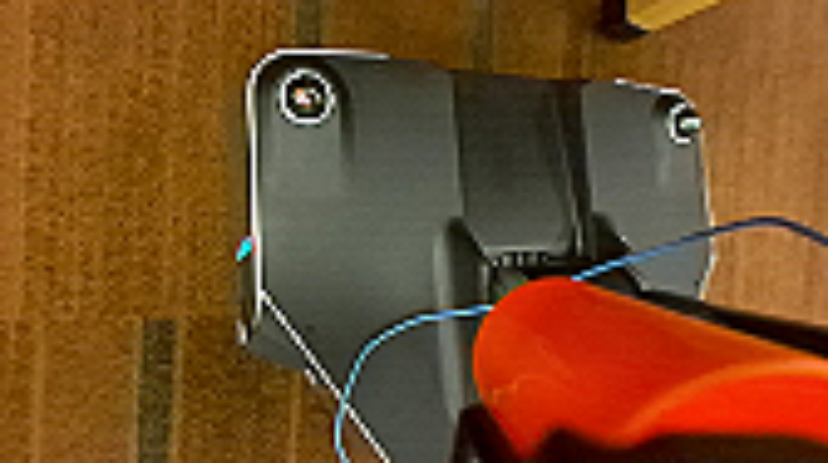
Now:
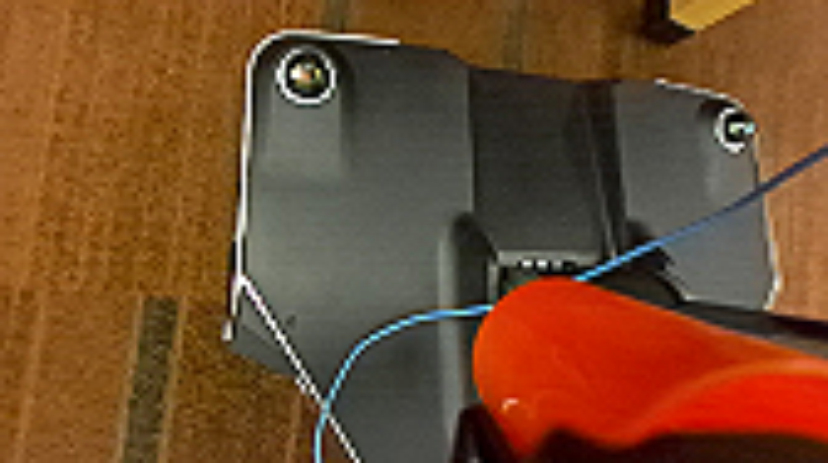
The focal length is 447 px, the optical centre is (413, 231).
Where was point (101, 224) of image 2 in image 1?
[90, 253]
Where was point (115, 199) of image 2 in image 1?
[103, 227]
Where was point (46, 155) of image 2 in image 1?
[25, 187]
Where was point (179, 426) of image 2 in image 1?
[187, 435]
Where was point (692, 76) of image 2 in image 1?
[645, 69]
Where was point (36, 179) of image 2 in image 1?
[18, 213]
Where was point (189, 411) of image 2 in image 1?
[196, 421]
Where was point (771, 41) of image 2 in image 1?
[714, 32]
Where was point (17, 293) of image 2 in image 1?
[12, 327]
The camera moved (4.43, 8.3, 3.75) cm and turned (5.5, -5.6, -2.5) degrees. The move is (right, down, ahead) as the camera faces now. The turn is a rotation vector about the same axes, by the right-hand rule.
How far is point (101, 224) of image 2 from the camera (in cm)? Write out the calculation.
Same point in image 1: (90, 253)
Lens distortion: small
With the camera's turn undone = (90, 253) rotated by (-5.5, 5.6, 2.5) degrees = (149, 281)
Shift in y = 281 − 224 = 57 px
Pixels from centre = 281 − 231 = 50 px
Depth = (focal length × move down − pixels from centre × move ahead) / shift = (447 × 8.3 − 50 × 3.75) / 57 = (3710.1 − 187.5) / 57 = 3522.6 / 57 = 61.8 cm
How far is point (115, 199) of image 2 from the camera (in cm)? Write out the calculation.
Same point in image 1: (103, 227)
Lens distortion: small
With the camera's turn undone = (103, 227) rotated by (-5.5, 5.6, 2.5) degrees = (163, 257)
Shift in y = 257 − 199 = 58 px
Pixels from centre = 257 − 231 = 26 px
Depth = (focal length × move down − pixels from centre × move ahead) / shift = (447 × 8.3 − 26 × 3.75) / 58 = (3710.1 − 97.5) / 58 = 3612.6 / 58 = 62.3 cm
